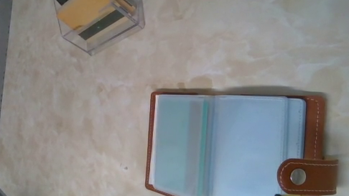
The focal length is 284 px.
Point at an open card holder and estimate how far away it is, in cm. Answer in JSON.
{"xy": [233, 156], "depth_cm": 22.5}
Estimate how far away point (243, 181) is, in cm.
21.8
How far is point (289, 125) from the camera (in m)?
0.198
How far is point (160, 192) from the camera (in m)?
0.286
